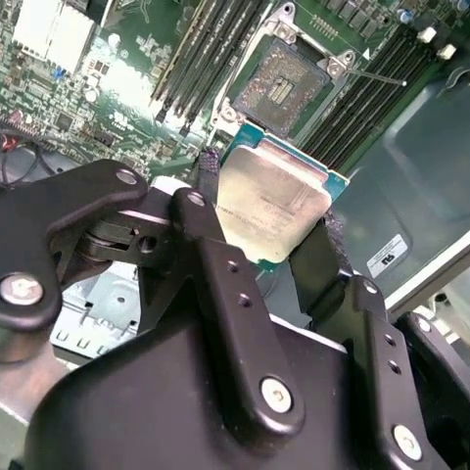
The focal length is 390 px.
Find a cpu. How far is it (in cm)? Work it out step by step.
Pixel: (275, 195)
Opposite edges: (218, 170), (312, 227)
Span in the image = √((312 - 218)² + (227 - 170)²) = 110 px
Physical span ≈ 4.2 cm
Depth = focal length · physical span / span in the image = 390 · 4.2 / 110 = 14.9 cm
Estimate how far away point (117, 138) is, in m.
0.319
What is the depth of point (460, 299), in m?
0.375
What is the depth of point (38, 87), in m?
0.295
